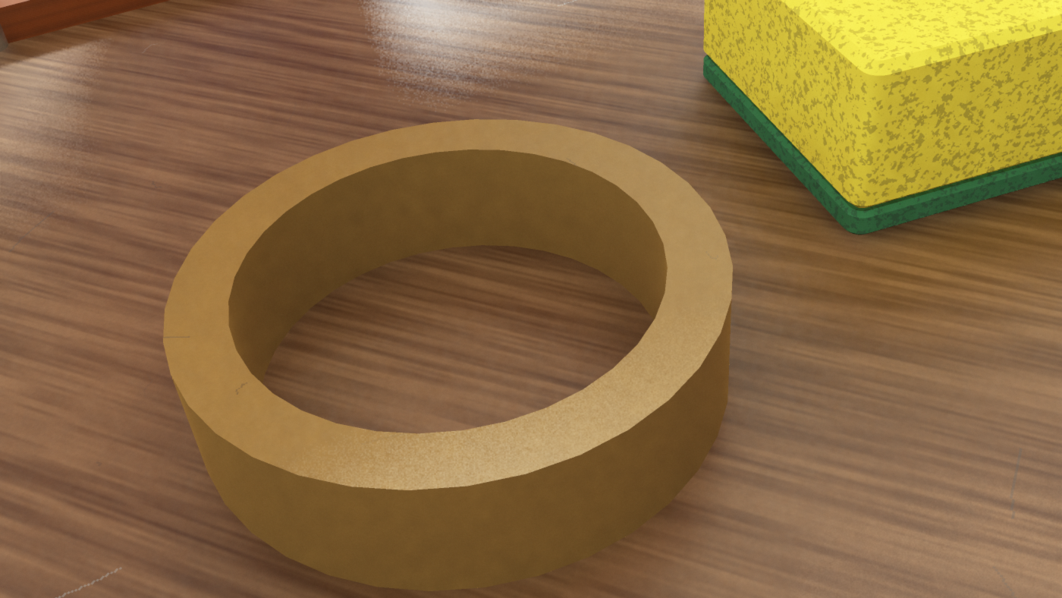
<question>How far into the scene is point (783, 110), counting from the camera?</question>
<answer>About 26.0 cm</answer>
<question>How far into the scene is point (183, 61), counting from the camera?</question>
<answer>About 32.6 cm</answer>
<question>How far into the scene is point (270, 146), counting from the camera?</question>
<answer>About 29.1 cm</answer>
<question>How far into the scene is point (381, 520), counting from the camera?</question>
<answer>About 17.9 cm</answer>
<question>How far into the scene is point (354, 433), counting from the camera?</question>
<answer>About 18.3 cm</answer>
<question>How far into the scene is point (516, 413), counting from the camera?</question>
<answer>About 21.7 cm</answer>
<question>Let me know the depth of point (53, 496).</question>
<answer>About 21.1 cm</answer>
